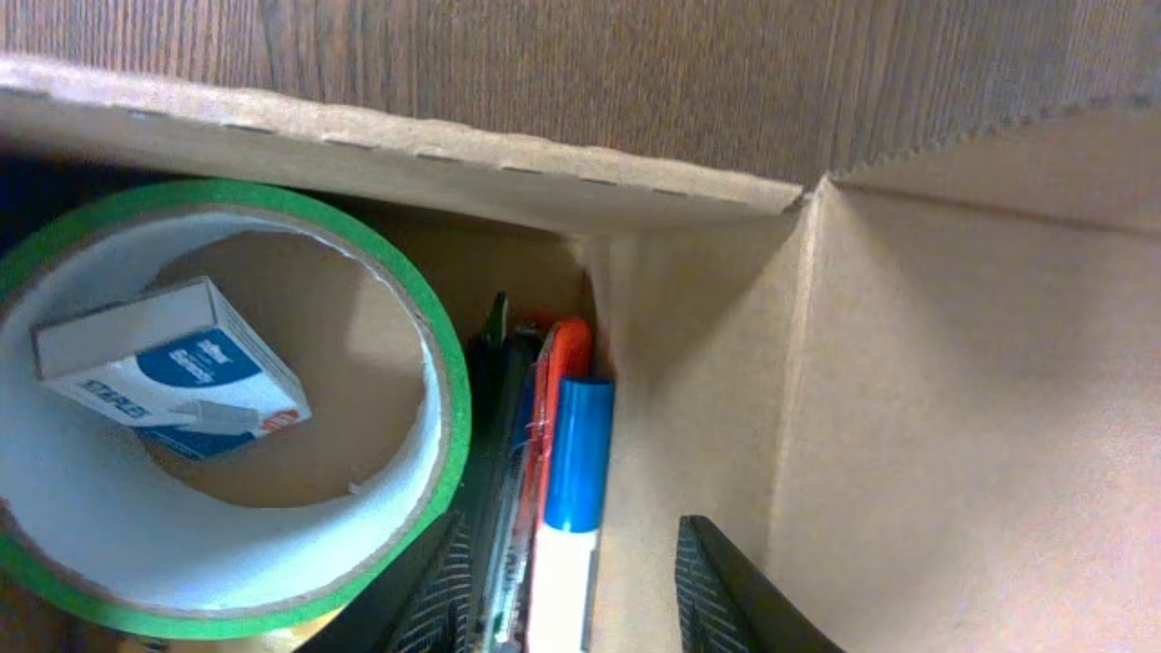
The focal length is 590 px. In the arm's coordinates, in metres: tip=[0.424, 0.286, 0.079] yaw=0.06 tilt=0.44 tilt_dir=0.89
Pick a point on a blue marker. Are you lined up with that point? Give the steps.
Blue marker: pixel (574, 501)
Where the gripper would land: (508, 443)
Offset right in the image ≈ 0.015 m
Offset up in the image ≈ -0.015 m
Image right, in the arm's axes = (cos(yaw), sin(yaw)) = (cos(0.06), sin(0.06)) = (0.998, 0.060)
Image up, in the arm's axes = (-sin(yaw), cos(yaw)) = (-0.060, 0.998)
Move = offset right × image right + offset up × image up = 0.015 × (0.998, 0.060) + (-0.015) × (-0.060, 0.998) = (0.016, -0.014) m
Target = tip + move = (0.424, 0.286) + (0.016, -0.014) = (0.440, 0.272) m
Distance to move = √(0.016² + (-0.014)²) = 0.021 m
Lined up (within 0.02 m)? 0.021 ≥ 0.02, so no
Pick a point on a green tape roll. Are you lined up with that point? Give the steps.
Green tape roll: pixel (164, 198)
Where the gripper would land: (508, 443)
Offset right in the image ≈ -0.066 m
Offset up in the image ≈ 0.055 m
Image right, in the arm's axes = (cos(yaw), sin(yaw)) = (cos(0.06), sin(0.06)) = (0.998, 0.060)
Image up, in the arm's axes = (-sin(yaw), cos(yaw)) = (-0.060, 0.998)
Move = offset right × image right + offset up × image up = -0.066 × (0.998, 0.060) + 0.055 × (-0.060, 0.998) = (-0.069, 0.051) m
Target = tip + move = (0.424, 0.286) + (-0.069, 0.051) = (0.355, 0.337) m
Distance to move = √((-0.069)² + 0.051²) = 0.086 m
Lined up (within 0.02 m)? 0.086 ≥ 0.02, so no
